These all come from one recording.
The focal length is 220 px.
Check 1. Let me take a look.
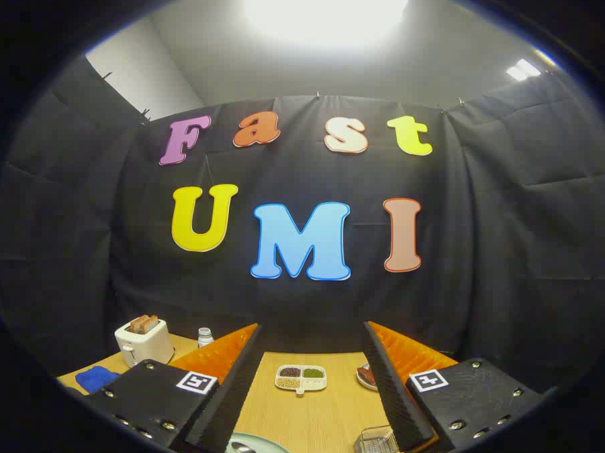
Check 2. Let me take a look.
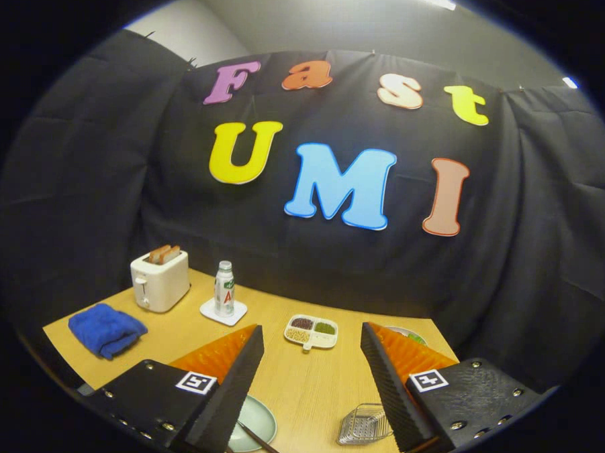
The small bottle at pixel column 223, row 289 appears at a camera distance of 587mm.
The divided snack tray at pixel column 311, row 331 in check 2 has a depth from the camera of 570mm.
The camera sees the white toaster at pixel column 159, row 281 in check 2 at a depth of 523mm.
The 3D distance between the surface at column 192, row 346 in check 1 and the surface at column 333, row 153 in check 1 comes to 1036mm.
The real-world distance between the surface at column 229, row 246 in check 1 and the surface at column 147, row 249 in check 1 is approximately 427mm.
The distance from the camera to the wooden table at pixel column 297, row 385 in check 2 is 350mm.
